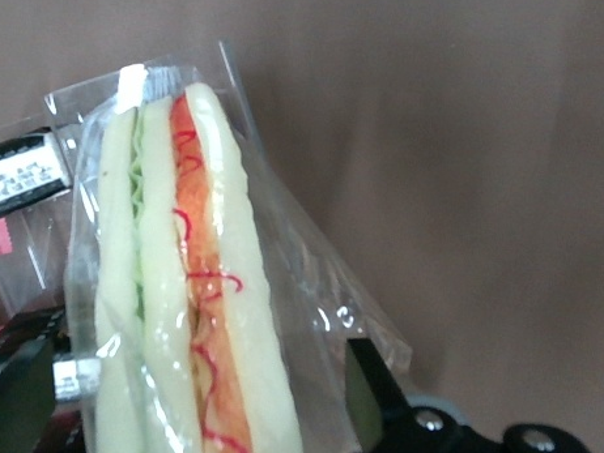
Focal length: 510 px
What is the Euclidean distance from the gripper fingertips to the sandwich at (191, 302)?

2.2cm

